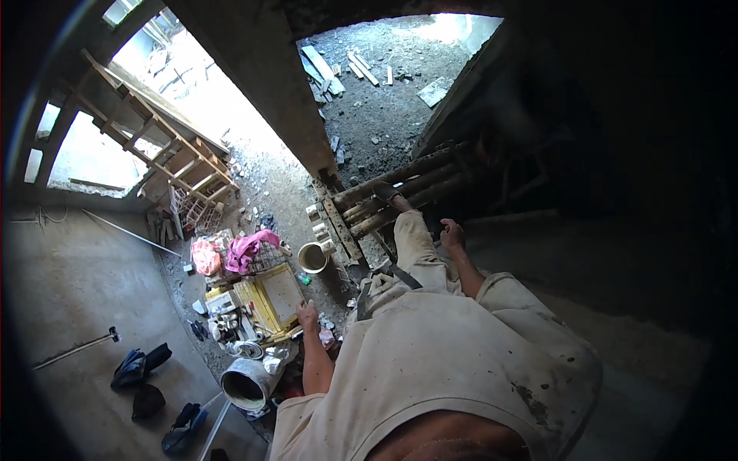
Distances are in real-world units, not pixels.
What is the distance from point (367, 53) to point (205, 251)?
3762 mm

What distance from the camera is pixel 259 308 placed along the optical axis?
7.117ft

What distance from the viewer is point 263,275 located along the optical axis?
7.530 feet

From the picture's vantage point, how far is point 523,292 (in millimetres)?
279

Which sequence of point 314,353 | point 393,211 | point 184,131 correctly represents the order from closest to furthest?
1. point 314,353
2. point 393,211
3. point 184,131

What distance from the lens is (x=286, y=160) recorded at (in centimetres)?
285.1

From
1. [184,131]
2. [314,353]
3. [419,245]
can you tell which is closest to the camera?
[314,353]

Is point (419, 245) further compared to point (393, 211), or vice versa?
point (393, 211)

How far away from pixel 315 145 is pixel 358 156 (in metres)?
1.956

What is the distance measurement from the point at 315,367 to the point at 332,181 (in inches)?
46.49

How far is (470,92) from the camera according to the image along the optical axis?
3.778ft

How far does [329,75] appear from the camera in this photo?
2925 millimetres

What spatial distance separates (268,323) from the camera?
2.194 metres

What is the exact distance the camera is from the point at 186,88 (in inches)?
125.70

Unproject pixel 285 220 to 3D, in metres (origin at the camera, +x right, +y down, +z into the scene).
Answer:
(-1.040, -0.187, 2.821)

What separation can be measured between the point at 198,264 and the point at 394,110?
10.215ft

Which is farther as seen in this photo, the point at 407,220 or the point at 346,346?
the point at 407,220

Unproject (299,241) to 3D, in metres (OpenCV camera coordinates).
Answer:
(-0.855, 0.078, 2.834)

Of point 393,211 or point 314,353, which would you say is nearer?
point 314,353

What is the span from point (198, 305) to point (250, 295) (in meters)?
1.413

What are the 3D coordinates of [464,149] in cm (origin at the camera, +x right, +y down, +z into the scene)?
(61.1, -54.9, 136.0)

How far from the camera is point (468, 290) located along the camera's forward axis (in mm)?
474

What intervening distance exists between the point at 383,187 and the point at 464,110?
32.00 inches
